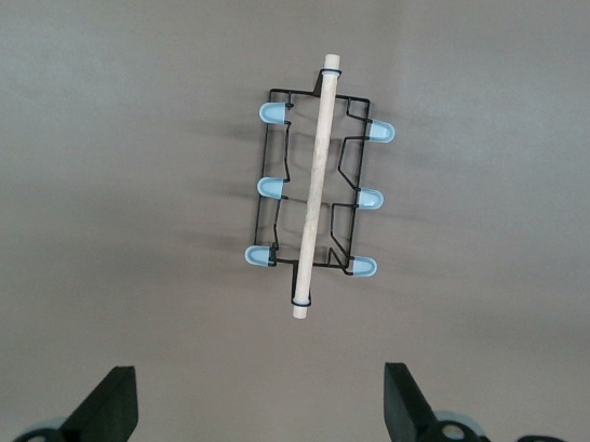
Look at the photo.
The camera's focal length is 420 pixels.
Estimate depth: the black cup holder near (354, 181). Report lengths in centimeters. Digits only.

56.5

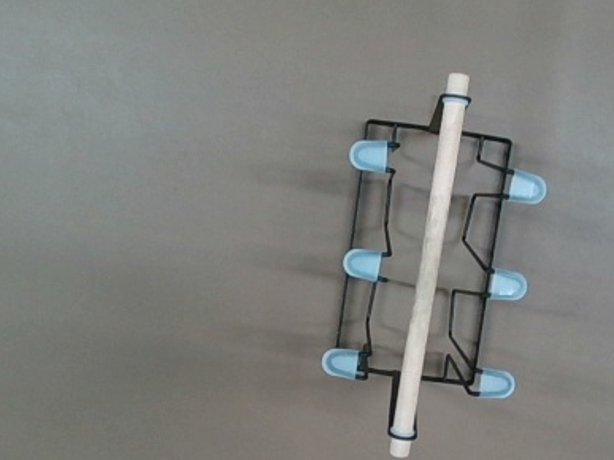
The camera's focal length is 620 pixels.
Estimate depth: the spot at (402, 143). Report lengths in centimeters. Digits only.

55.8

